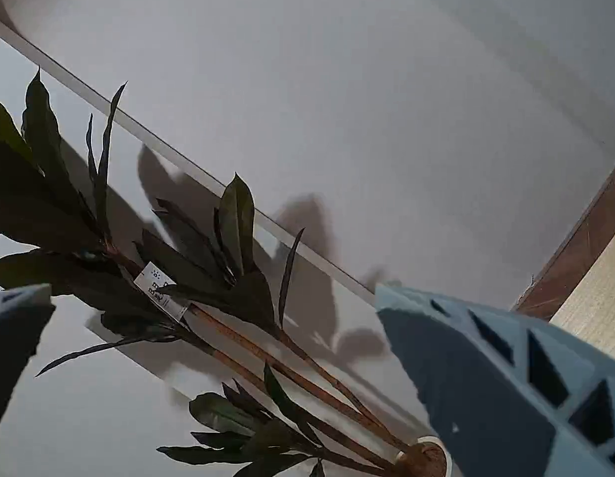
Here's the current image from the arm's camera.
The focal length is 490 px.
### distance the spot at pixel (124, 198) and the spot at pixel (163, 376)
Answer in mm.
488 millimetres

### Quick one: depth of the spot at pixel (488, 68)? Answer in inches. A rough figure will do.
55 inches

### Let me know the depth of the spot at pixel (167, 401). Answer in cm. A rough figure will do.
148 centimetres

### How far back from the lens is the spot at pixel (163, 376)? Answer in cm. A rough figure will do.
128 centimetres

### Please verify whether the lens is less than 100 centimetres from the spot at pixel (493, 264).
no

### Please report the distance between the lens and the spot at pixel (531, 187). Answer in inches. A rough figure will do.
60 inches

